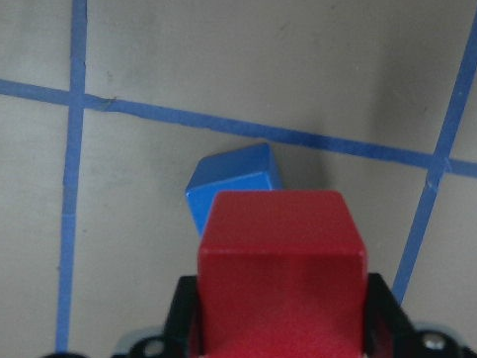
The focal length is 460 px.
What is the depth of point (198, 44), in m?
0.283
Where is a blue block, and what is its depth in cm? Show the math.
Position in the image: (232, 182)
Opposite edges: (188, 204), (273, 154)
Apparent span = sqrt((273 - 188)^2 + (204 - 154)^2) = 99 px
True span: about 5.9 cm
Depth = focal length * true span / apparent span = 460 * 5.9 / 99 = 27.4 cm
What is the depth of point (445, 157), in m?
0.294
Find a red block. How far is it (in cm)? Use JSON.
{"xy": [282, 267], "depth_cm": 13.1}
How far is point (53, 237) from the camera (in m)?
0.331
